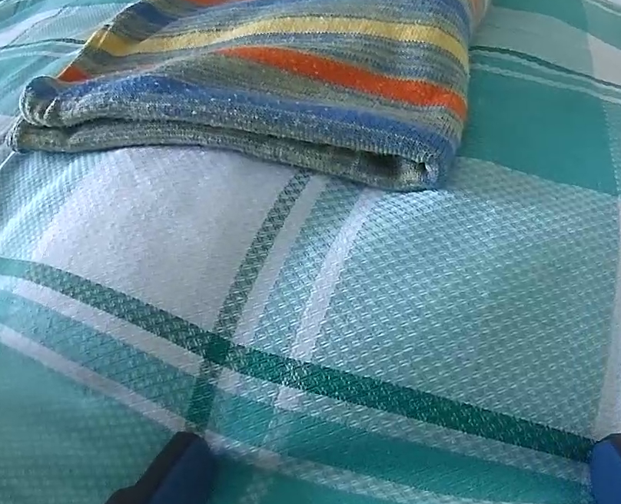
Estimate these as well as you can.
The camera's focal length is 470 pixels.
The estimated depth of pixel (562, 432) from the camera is 8.1 cm.
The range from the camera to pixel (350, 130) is 13.5 cm.
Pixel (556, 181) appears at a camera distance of 12.4 cm.
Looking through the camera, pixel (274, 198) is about 12.6 cm away.
